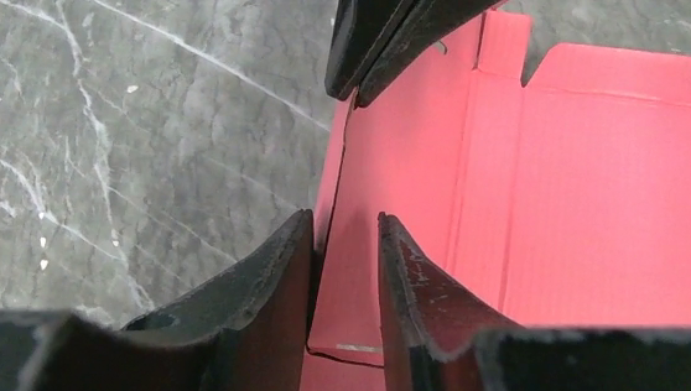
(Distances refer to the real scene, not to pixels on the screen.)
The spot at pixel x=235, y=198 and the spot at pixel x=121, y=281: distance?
That's roughly 6.2 cm.
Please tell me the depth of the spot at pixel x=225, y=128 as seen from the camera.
Approximately 26.0 cm.
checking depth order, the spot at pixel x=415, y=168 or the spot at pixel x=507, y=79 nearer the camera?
The closer one is the spot at pixel x=415, y=168.
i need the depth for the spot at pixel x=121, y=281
It's roughly 24.7 cm from the lens.
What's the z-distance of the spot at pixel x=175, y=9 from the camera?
It's 28.4 cm away.
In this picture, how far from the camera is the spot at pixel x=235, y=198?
Looks like 24.9 cm.
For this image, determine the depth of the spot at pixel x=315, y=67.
26.1 cm.
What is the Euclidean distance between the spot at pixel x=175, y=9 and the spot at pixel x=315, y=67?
Close to 8.8 cm.
